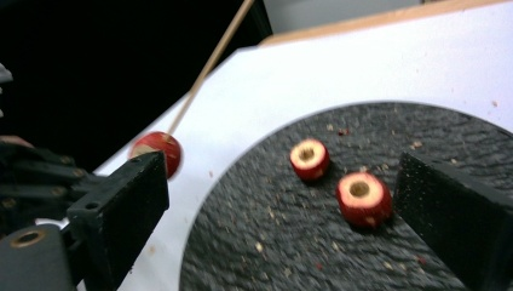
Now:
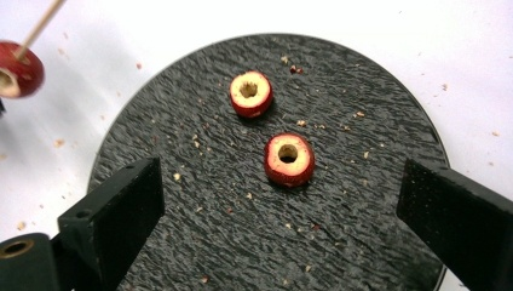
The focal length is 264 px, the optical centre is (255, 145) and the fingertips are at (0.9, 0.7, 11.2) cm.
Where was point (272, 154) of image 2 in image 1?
[344, 193]
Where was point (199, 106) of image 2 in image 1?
[266, 183]
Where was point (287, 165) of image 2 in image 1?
[362, 199]
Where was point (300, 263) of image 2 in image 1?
out of view
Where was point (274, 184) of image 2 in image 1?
[356, 229]
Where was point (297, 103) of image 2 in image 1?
[353, 156]
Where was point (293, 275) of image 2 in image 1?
out of view
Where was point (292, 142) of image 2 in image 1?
[360, 178]
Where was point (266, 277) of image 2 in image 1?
out of view
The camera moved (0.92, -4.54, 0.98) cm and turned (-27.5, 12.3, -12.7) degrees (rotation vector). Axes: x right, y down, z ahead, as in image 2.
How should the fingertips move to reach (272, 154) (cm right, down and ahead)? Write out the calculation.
Match in image 1: (344, 193)
Lens distortion: small
With the camera's turn undone = (344, 193) rotated by (27.5, -12.3, 12.7) degrees = (286, 77)
Parallax in y = 77 - 154 = -77 px
Pixels from centre = 77 - 145 = -68 px
Depth = (focal length * move down - pixels from centre * move ahead) / parallax = (264 * (-4.54) - (-68) * 0.98) / (-77) = (-1198.56 - (-66.64)) / (-77) = -1131.92 / (-77) = 14.7 cm
Right of the camera = (x - centre x) * depth / focal length = (272 - 255) * 14.7 / 264 = 0.9 cm
Down from the camera = (y - centre y) * depth / focal length = (154 - 145) * 14.7 / 264 = 0.5 cm
From the fingertips = (right, down, depth) - fingertips = (0.9, 0.5, 14.7) - (0.9, 0.7, 11.2) = (0.0, -0.2, 3.5) cm
Would closing now pinch that exact spot? no
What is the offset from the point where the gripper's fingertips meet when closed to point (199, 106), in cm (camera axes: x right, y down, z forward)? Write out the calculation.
Match in image 1: (266, 183)
Lens distortion: small
With the camera's turn undone = (266, 183) rotated by (27.5, -12.3, 12.7) degrees = (213, 48)
Parallax in y = 48 - 106 = -58 px
Pixels from centre = 48 - 145 = -97 px
Depth = (focal length * move down - pixels from centre * move ahead) / parallax = (264 * (-4.54) - (-97) * 0.98) / (-58) = (-1198.56 - (-95.06)) / (-58) = -1103.5 / (-58) = 19.0 cm
Right of the camera = (x - centre x) * depth / focal length = (199 - 255) * 19.0 / 264 = -4.0 cm
Down from the camera = (y - centre y) * depth / focal length = (106 - 145) * 19.0 / 264 = -2.8 cm
From the fingertips = (right, down, depth) - fingertips = (-4.0, -2.8, 19.0) - (0.9, 0.7, 11.2) = (-4.9, -3.5, 7.8) cm
Would closing now pinch that exact spot? no
